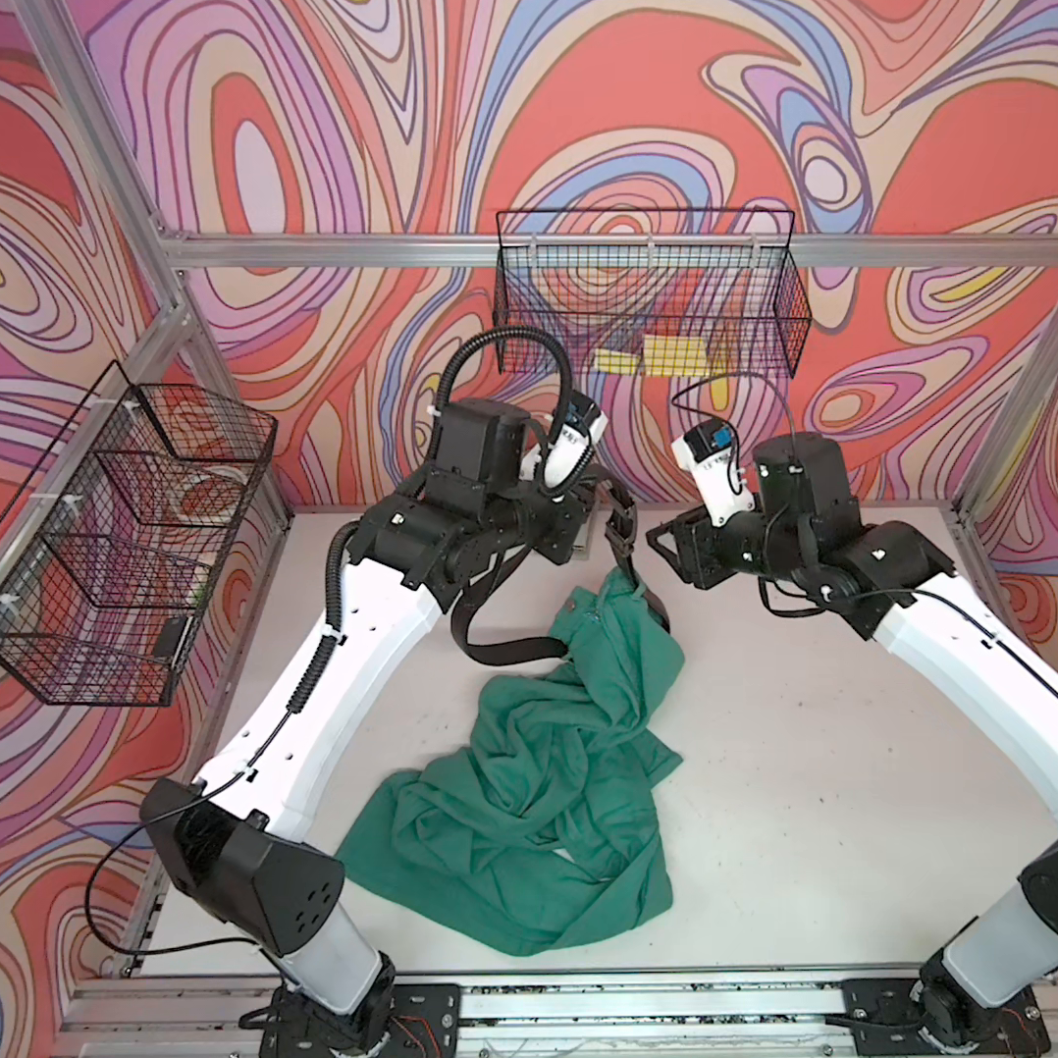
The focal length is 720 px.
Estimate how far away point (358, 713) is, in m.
0.475
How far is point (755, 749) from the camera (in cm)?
94.2
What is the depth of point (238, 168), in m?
0.852
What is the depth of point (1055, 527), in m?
1.046
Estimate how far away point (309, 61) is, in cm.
78.1
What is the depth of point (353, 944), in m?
0.606
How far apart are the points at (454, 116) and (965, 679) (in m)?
0.802
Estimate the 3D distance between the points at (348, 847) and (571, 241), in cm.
79.2
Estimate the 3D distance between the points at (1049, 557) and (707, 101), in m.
0.787
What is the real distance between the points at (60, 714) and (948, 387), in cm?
124.0
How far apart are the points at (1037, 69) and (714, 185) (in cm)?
36.0
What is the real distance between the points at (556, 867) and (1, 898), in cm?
54.4
